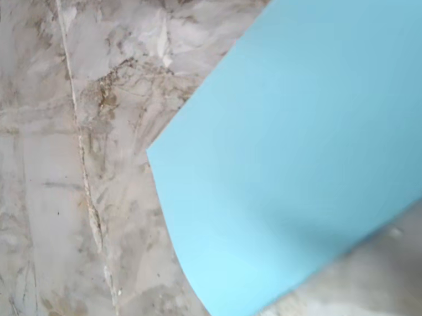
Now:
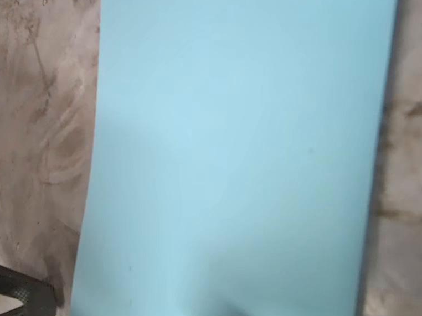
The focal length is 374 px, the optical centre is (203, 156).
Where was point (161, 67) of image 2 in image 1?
[366, 176]
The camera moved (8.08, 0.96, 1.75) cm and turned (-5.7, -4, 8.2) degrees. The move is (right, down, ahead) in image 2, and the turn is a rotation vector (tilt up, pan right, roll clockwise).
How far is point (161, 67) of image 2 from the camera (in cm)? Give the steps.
Same point in image 1: (366, 176)
Lens distortion: small, but non-square pixels can throw off triangulation
Depth by eye ≈ 11.3 cm
